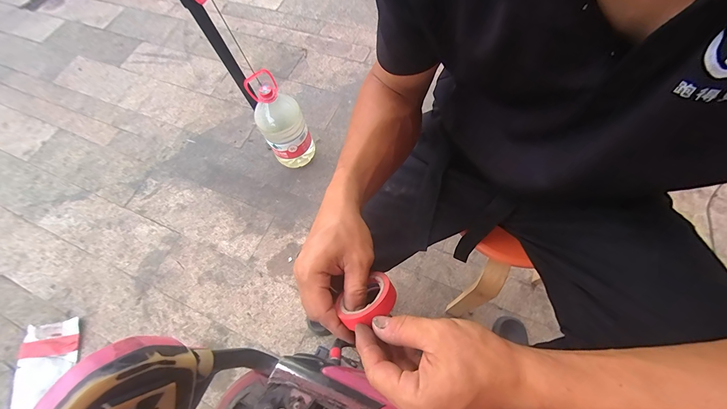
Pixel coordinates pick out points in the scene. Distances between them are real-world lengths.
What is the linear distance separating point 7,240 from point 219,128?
806 mm

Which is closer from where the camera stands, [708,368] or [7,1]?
[708,368]

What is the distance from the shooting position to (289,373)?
0.395m

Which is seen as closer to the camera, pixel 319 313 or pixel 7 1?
pixel 319 313

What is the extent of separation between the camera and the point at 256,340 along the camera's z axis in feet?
3.093

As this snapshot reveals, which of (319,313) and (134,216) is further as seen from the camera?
(134,216)

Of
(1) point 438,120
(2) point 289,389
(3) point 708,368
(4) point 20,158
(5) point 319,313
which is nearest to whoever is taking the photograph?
(3) point 708,368

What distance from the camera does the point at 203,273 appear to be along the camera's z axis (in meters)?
1.031

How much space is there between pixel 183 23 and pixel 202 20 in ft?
3.165

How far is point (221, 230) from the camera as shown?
1.089 m

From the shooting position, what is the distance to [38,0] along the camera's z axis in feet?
4.707

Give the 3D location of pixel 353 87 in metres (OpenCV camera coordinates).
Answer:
(-0.040, -0.499, 1.320)

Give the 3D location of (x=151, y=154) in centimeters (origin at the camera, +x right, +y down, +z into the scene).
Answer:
(-82.1, -19.3, 120.4)

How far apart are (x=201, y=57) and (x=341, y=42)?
2.106 feet

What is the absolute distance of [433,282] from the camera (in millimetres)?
974

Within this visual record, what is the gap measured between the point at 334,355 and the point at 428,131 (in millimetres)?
417

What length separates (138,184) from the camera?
1.152 meters

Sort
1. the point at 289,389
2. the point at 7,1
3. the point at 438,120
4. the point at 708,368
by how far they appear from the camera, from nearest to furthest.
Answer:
the point at 708,368, the point at 289,389, the point at 438,120, the point at 7,1

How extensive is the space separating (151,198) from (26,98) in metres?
0.707

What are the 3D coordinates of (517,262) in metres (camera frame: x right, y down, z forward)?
(0.276, 0.104, 0.555)

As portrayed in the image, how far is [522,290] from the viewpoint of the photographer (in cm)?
93.8

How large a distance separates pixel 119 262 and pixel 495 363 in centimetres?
125.3

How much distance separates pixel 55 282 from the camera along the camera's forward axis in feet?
3.383
